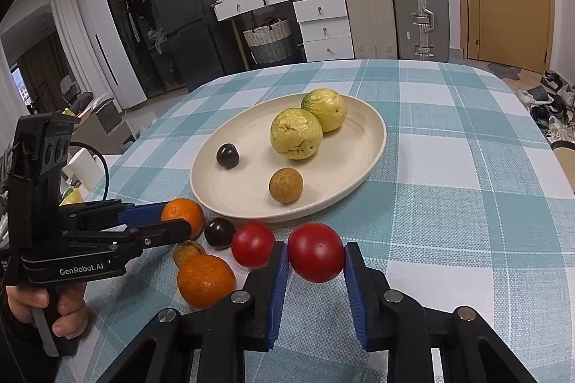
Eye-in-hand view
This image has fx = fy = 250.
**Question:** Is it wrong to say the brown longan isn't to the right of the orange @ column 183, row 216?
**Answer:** yes

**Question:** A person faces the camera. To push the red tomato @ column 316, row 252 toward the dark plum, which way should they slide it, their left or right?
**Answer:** right

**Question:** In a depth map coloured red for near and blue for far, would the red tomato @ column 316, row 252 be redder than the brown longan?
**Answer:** yes

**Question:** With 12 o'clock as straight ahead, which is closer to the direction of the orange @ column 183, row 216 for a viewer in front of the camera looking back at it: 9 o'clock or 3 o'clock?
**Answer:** 3 o'clock

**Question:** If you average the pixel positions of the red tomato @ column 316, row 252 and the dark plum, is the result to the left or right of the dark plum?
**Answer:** right

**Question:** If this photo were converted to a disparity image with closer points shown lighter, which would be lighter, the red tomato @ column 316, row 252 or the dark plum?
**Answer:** the red tomato

